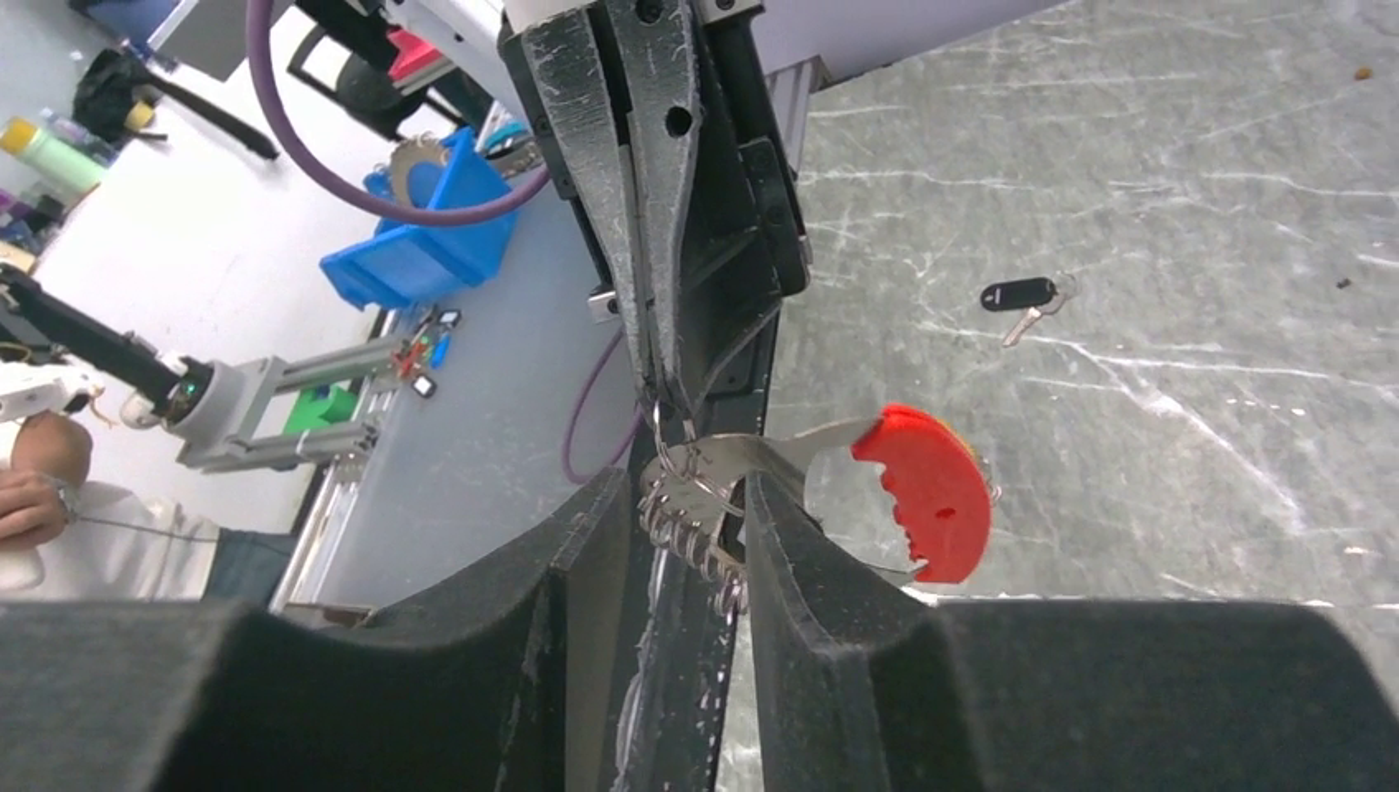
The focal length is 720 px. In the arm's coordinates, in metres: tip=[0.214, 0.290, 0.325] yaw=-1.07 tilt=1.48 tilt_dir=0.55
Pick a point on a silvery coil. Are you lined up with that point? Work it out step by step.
Silvery coil: pixel (701, 530)
Spot straight below the gripper: (997, 721)
Error right in the picture: about -0.013 m
Error up in the picture: about 0.003 m
Picture right, in the arm's axes = (cos(yaw), sin(yaw)) = (cos(-1.07), sin(-1.07)) = (0.480, -0.877)
Picture up, in the arm's axes = (-sin(yaw), cos(yaw)) = (0.877, 0.480)
Move = error right * picture right + error up * picture up = -0.013 * (0.480, -0.877) + 0.003 * (0.877, 0.480) = (-0.004, 0.013) m
New position = tip + move = (0.214, 0.290) + (-0.004, 0.013) = (0.210, 0.303) m
Distance to move = sqrt((-0.004)^2 + 0.013^2) = 0.014 m
Lined up (within 0.02 m)? 0.014 < 0.02, so yes
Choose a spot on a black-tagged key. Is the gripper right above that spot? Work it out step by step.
Black-tagged key: pixel (1020, 296)
Spot straight below the gripper: (997, 721)
Error right in the picture: about 0.071 m
Error up in the picture: about 0.262 m
Picture right, in the arm's axes = (cos(yaw), sin(yaw)) = (cos(-1.07), sin(-1.07)) = (0.480, -0.877)
Picture up, in the arm's axes = (-sin(yaw), cos(yaw)) = (0.877, 0.480)
Move = error right * picture right + error up * picture up = 0.071 * (0.480, -0.877) + 0.262 * (0.877, 0.480) = (0.264, 0.063) m
New position = tip + move = (0.214, 0.290) + (0.264, 0.063) = (0.478, 0.353) m
Distance to move = sqrt(0.264^2 + 0.063^2) = 0.271 m
Lined up (within 0.02 m)? 0.271 >= 0.02, so no
